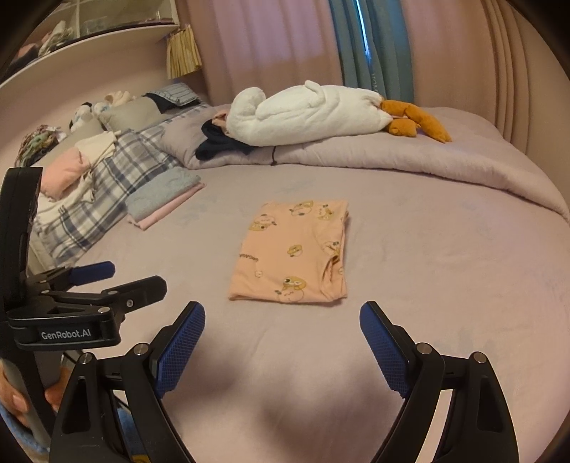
pixel (138, 228) vs pixel (170, 316) farther:
pixel (138, 228)
depth of pixel (400, 208):
42.1 cm
range to pixel (219, 145):
74.0 cm
depth at pixel (340, 227):
33.8 cm
closer: pixel (317, 97) or pixel (342, 62):
pixel (317, 97)
straight-line distance pixel (170, 316) to pixel (400, 208):
49.9 cm
